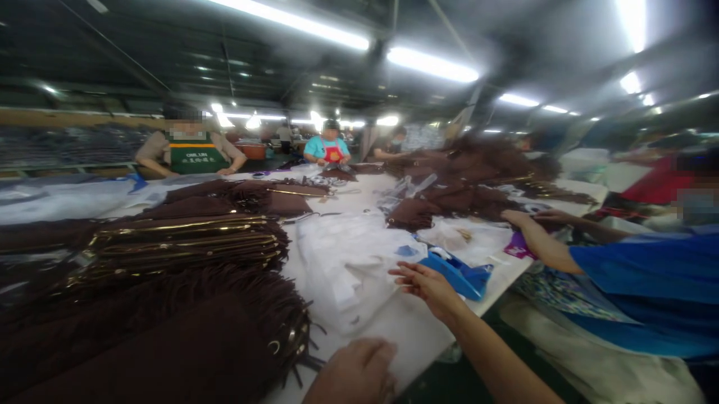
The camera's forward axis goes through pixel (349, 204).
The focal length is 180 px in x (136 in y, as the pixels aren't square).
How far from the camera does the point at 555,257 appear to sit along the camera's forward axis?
1.702ft

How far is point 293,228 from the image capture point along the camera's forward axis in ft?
2.206

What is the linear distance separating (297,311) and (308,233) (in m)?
0.289

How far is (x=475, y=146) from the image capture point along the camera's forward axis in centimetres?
196.5

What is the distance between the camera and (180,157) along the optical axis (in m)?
1.361

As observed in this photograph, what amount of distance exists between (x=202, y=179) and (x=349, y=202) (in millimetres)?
1105

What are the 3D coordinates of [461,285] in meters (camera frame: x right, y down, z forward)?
(0.261, 0.251, 0.410)

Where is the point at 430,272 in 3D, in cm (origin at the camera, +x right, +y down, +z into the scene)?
(16.5, 18.4, 35.9)

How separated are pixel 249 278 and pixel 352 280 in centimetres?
23.4

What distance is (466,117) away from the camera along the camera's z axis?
192.3 centimetres

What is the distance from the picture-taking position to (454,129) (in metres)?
1.977

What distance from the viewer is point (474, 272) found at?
0.402 meters

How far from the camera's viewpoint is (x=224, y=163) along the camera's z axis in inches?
62.72

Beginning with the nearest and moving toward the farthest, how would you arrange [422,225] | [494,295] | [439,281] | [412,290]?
[439,281]
[412,290]
[494,295]
[422,225]

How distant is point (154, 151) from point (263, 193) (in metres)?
1.193

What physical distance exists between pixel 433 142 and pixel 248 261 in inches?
203.43

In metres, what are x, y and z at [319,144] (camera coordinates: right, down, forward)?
(-0.330, -0.879, 1.952)

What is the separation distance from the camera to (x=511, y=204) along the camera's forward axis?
862mm

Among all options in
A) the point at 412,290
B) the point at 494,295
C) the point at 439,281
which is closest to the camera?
the point at 439,281

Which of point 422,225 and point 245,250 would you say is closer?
point 245,250

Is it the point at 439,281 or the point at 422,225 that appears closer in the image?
the point at 439,281

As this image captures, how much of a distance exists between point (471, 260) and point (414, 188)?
0.562 metres
